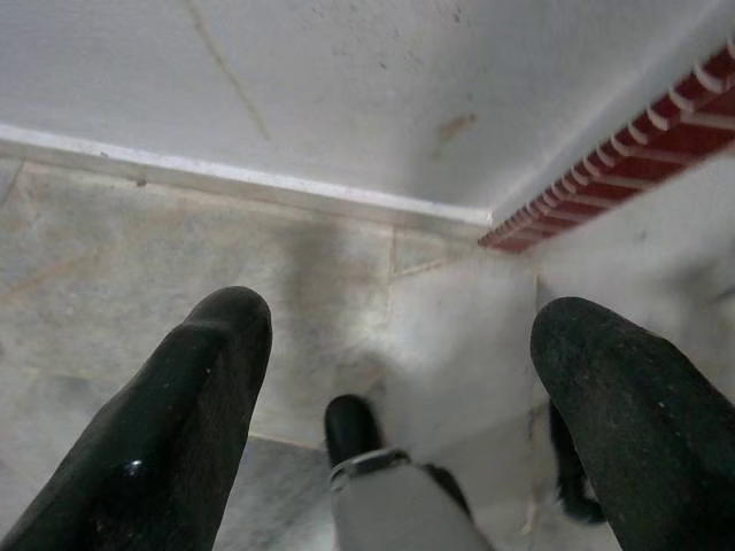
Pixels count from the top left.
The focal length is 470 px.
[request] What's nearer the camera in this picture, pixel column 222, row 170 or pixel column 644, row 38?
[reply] Pixel column 644, row 38
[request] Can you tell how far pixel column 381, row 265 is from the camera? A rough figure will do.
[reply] 26 inches
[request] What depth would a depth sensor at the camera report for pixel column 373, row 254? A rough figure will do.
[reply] 26 inches
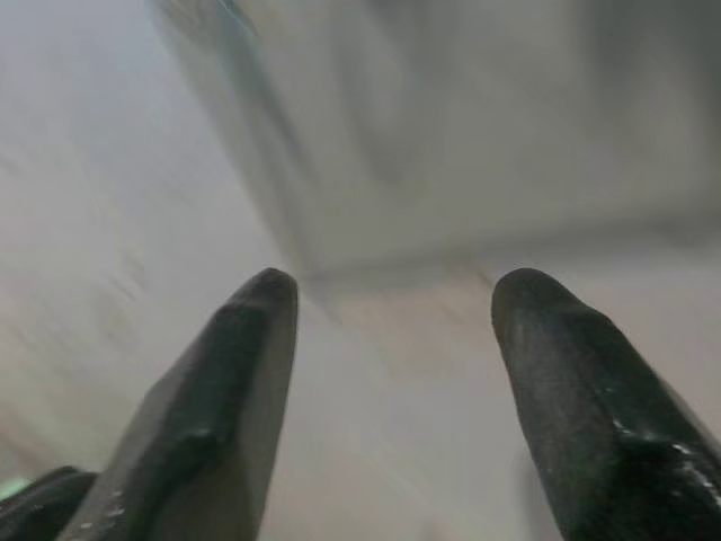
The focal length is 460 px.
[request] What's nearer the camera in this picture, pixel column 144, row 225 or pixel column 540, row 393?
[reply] Pixel column 540, row 393
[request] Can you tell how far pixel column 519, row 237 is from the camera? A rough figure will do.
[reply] 5 inches
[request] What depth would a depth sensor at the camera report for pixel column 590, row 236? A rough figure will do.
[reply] 5 inches
